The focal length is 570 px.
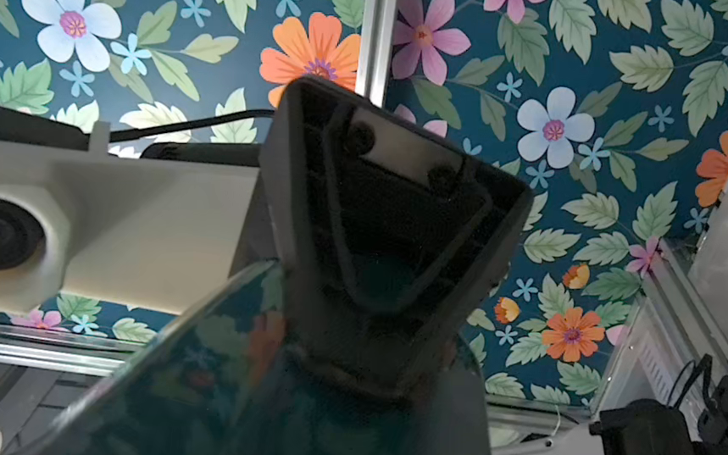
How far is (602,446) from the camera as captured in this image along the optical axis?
0.403 m

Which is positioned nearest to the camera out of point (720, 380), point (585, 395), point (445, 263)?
point (445, 263)

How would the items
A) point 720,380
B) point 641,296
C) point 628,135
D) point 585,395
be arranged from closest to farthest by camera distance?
point 720,380 < point 628,135 < point 641,296 < point 585,395

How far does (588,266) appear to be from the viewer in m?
0.700

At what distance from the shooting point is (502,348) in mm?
773

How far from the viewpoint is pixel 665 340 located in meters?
0.607

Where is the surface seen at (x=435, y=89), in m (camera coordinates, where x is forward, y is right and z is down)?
(0.629, 0.084, -0.141)

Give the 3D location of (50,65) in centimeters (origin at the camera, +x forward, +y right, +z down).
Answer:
(67.4, -31.2, -15.3)

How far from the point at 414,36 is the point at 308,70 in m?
0.117

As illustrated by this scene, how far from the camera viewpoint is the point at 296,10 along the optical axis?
0.609 metres

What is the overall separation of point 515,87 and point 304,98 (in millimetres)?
520

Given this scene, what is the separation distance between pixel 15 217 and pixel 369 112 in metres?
0.102

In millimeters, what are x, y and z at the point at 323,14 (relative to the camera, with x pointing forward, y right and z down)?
(607, -33, -200)

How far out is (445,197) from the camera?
0.144 meters

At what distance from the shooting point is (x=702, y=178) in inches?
24.66

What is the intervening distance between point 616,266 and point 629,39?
0.268 m

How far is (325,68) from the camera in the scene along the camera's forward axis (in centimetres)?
63.1

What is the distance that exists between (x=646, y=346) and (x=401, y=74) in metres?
0.425

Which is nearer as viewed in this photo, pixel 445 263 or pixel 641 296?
pixel 445 263

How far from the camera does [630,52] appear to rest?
1.904 ft

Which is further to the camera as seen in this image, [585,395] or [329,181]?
[585,395]

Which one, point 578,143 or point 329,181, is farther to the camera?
point 578,143

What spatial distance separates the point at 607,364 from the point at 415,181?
73.1cm
